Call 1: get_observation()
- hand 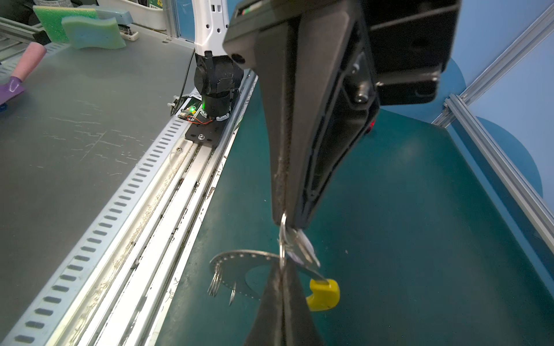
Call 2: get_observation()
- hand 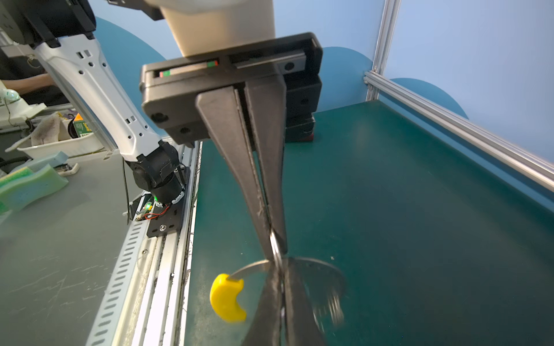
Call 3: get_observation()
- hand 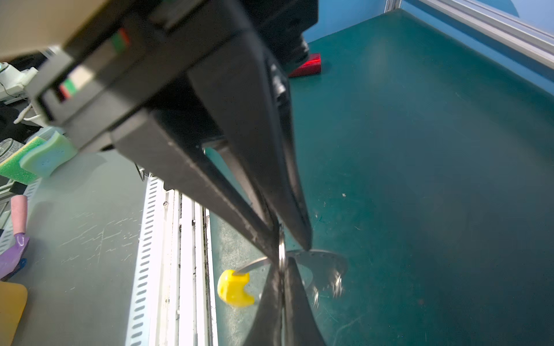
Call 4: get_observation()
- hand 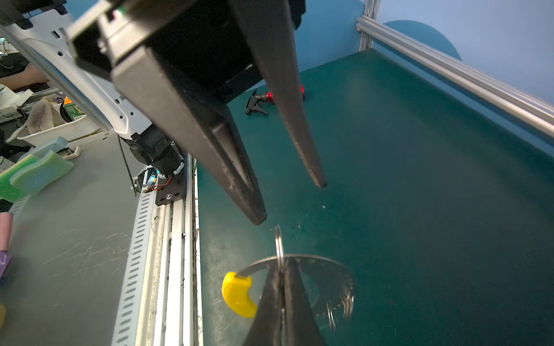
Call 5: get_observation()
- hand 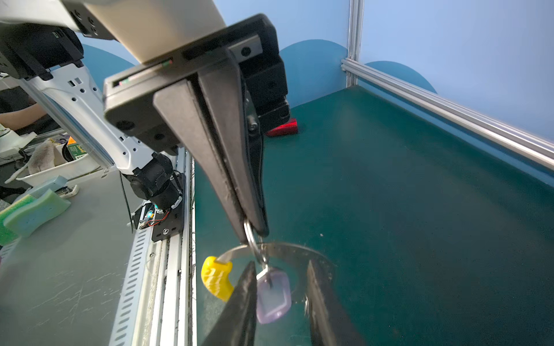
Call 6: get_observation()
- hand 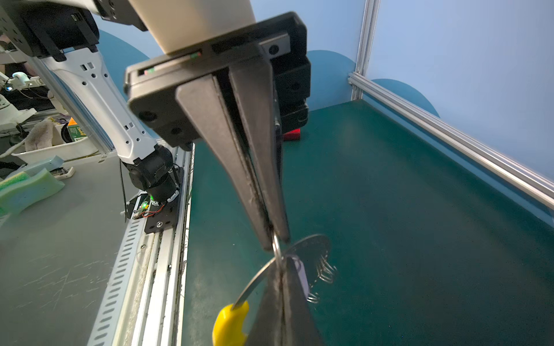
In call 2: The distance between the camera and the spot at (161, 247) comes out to 39.9 cm.
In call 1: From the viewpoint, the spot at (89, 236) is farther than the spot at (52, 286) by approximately 3.8 cm.
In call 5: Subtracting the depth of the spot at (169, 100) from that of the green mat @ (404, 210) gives 30.6 cm.
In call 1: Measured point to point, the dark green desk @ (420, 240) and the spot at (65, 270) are 58.1 cm apart.
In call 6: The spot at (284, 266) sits 8.6 cm from the camera.
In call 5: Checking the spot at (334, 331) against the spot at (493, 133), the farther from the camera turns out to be the spot at (493, 133).
